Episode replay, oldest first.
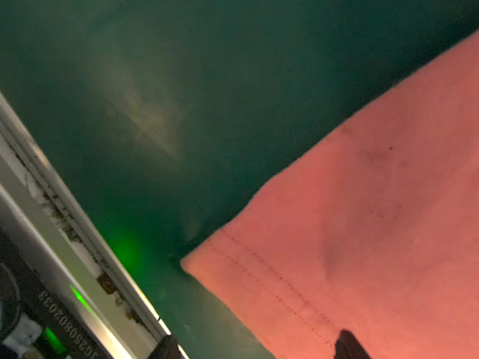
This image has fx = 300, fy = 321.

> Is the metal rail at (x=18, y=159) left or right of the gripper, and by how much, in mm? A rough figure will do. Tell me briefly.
About 85 millimeters to the left, I think.
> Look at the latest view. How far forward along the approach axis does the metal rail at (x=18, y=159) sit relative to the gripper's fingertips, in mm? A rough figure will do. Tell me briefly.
36 millimeters forward.
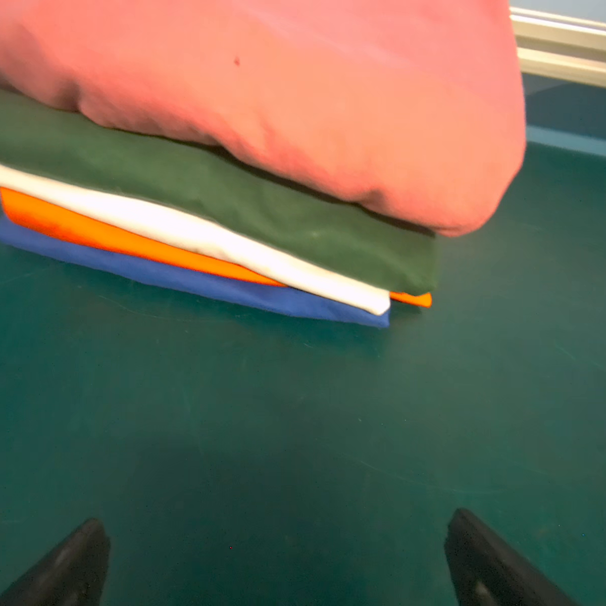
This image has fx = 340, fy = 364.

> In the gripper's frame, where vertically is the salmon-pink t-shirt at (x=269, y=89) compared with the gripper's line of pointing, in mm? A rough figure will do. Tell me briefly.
Approximately 101 millimeters up.
